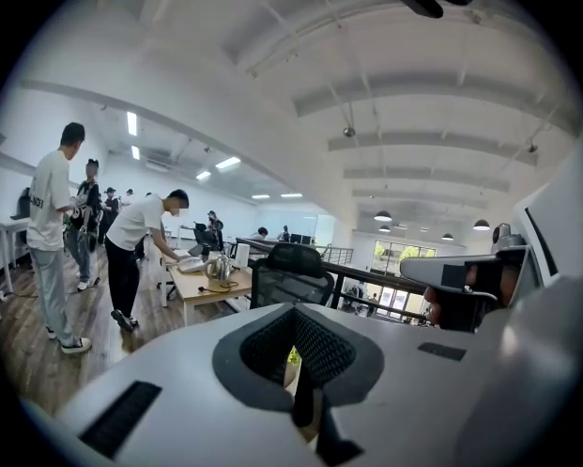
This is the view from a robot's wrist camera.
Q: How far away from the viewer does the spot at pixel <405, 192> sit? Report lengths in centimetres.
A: Roughly 407.7 cm.
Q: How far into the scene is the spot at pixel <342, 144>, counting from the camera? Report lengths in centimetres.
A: Its depth is about 306.8 cm.
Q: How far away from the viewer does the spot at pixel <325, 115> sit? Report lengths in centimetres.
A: Approximately 225.2 cm.
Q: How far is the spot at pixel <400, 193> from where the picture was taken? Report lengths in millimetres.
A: 4161 mm or so.
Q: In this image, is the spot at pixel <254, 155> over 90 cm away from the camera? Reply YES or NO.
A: YES
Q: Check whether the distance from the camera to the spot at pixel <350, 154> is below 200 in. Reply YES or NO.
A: YES
